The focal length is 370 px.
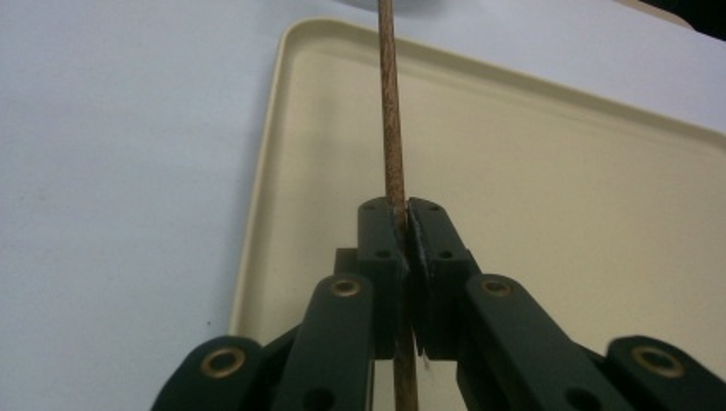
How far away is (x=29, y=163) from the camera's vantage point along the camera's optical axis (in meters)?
0.133

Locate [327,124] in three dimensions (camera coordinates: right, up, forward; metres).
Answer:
(-0.018, 0.041, 0.186)

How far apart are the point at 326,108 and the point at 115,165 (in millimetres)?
97

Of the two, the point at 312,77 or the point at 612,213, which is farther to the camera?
the point at 612,213

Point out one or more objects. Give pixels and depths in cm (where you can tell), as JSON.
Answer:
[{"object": "brown chopstick", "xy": [389, 112]}, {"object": "cream tray", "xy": [547, 197], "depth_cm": 21.2}]

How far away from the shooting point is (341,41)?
22.0 cm

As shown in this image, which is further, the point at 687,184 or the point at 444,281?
the point at 687,184

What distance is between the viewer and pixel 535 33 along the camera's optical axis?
1.057 feet

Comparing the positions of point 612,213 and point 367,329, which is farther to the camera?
point 612,213

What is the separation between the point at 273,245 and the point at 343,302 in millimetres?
84

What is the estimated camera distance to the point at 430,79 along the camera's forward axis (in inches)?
9.11

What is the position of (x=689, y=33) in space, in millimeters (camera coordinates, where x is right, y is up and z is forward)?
(406, 215, 461)

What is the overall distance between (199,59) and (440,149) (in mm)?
133

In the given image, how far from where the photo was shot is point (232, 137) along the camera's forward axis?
166mm

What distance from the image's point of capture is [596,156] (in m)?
0.249

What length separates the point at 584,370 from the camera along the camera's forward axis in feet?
0.168

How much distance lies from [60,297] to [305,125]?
11.5 centimetres

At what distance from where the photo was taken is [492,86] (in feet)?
0.820
